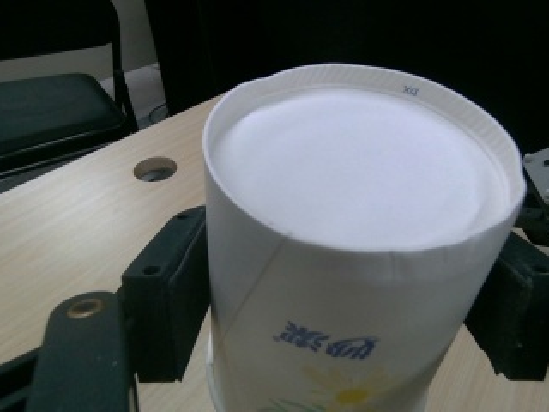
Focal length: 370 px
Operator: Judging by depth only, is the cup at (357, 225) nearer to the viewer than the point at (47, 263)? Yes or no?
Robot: yes
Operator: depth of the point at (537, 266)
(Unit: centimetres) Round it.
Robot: Looks like 7 cm.
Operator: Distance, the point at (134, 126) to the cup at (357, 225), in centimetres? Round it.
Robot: Straight line: 112 cm.
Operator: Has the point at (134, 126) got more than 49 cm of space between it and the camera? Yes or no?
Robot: yes
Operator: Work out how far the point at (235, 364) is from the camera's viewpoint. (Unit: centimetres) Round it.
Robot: Close to 8 cm.
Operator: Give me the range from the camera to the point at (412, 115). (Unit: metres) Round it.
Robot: The depth is 0.08 m.
